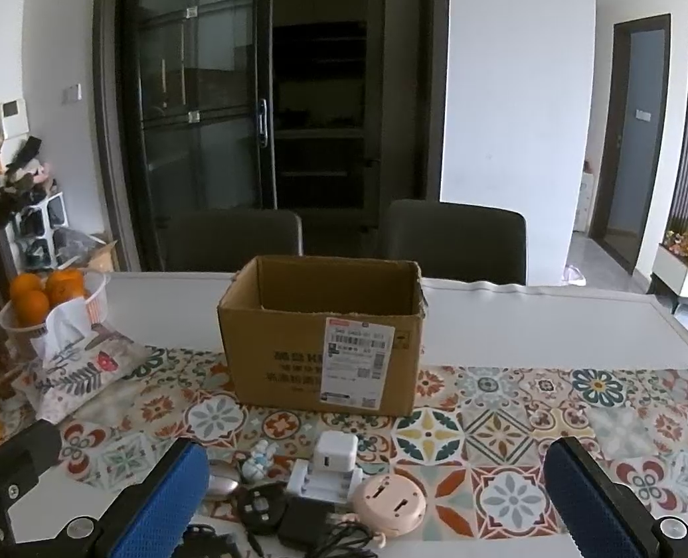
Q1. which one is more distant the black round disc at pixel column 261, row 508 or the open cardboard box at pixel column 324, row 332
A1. open cardboard box

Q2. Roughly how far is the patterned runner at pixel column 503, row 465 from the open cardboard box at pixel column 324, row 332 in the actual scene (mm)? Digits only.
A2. 260

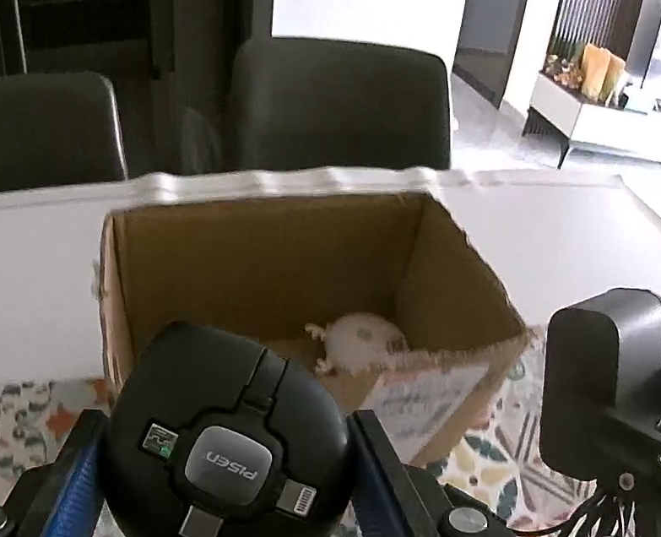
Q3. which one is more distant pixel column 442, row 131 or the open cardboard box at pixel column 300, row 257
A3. pixel column 442, row 131

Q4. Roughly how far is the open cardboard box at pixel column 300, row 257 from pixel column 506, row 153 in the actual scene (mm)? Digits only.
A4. 2521

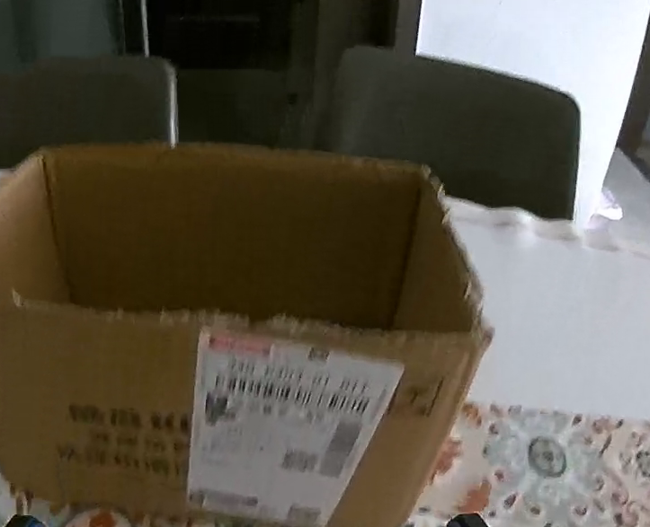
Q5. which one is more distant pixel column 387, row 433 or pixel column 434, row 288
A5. pixel column 434, row 288

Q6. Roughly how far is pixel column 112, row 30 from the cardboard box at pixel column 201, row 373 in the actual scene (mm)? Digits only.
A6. 1500

